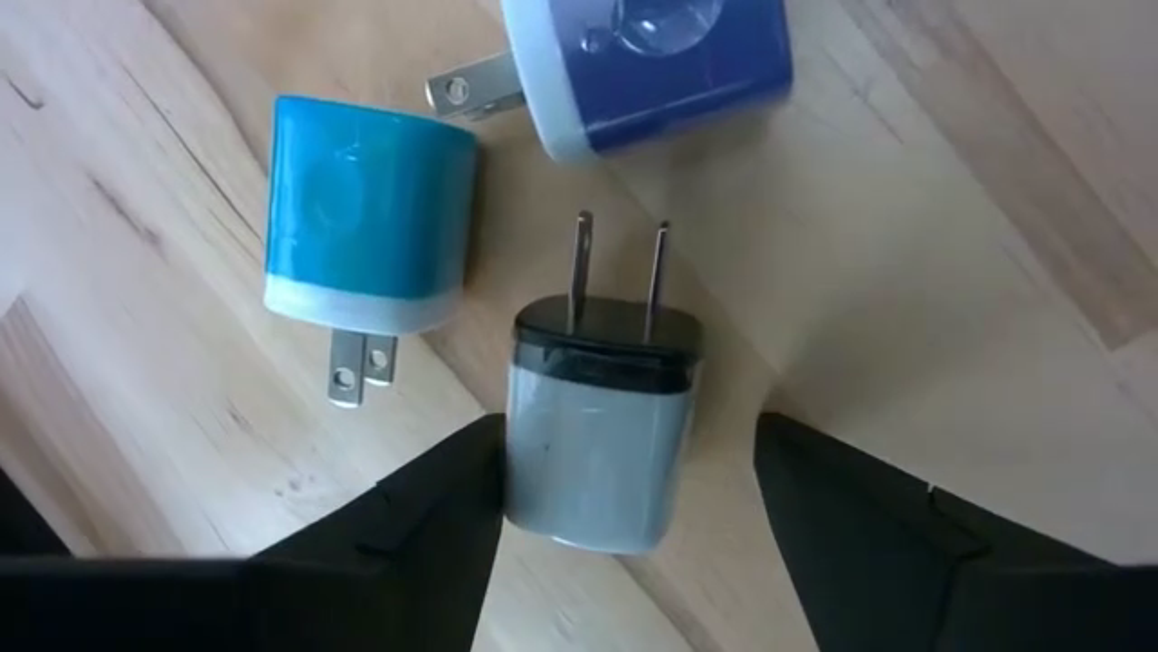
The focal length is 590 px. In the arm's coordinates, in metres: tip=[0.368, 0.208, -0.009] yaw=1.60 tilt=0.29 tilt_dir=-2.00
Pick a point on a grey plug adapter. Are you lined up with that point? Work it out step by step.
Grey plug adapter: at (601, 422)
Spot straight below the gripper: (638, 433)
Gap right in the image ≈ 0.000 m
Gap up in the image ≈ 0.014 m
Image right, in the arm's axes = (cos(yaw), sin(yaw)) = (cos(1.60), sin(1.60)) = (-0.029, 1.000)
Image up, in the arm's axes = (-sin(yaw), cos(yaw)) = (-1.000, -0.029)
Move = gap right × image right + gap up × image up = 0.000 × (-0.029, 1.000) + 0.014 × (-1.000, -0.029) = (-0.014, 0.000) m
New position = tip + move = (0.368, 0.208) + (-0.014, 0.000) = (0.354, 0.208) m
Distance to move = √((-0.014)² + 0.000²) = 0.014 m
Lined up (within 0.02 m)? 0.014 < 0.02, so yes
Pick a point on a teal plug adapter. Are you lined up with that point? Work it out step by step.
Teal plug adapter: at (371, 216)
Spot straight below the gripper: (638, 433)
Gap right in the image ≈ -0.034 m
Gap up in the image ≈ 0.040 m
Image right, in the arm's axes = (cos(yaw), sin(yaw)) = (cos(1.60), sin(1.60)) = (-0.029, 1.000)
Image up, in the arm's axes = (-sin(yaw), cos(yaw)) = (-1.000, -0.029)
Move = gap right × image right + gap up × image up = -0.034 × (-0.029, 1.000) + 0.040 × (-1.000, -0.029) = (-0.039, -0.035) m
New position = tip + move = (0.368, 0.208) + (-0.039, -0.035) = (0.329, 0.173) m
Distance to move = √((-0.039)² + (-0.035)²) = 0.052 m
Lined up (within 0.02 m)? 0.052 ≥ 0.02, so no
